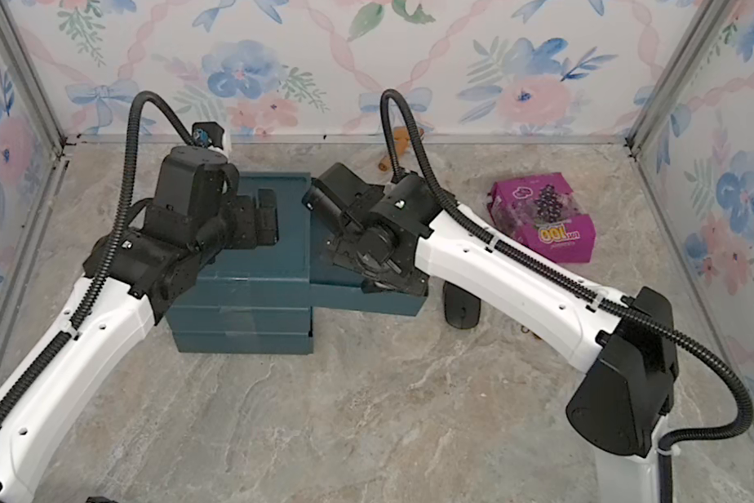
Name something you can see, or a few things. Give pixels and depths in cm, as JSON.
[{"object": "teal drawer cabinet", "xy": [250, 302], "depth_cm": 81.9}]
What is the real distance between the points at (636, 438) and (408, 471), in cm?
37.5
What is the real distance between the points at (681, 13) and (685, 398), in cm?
64.2
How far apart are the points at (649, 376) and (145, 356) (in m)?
0.70
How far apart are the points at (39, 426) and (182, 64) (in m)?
0.82
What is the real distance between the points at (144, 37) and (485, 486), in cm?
90.5
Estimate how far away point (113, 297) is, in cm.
51.0
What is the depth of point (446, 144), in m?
1.23
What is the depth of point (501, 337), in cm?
96.6
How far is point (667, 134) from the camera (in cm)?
118.4
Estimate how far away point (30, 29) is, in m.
1.07
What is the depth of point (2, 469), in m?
0.41
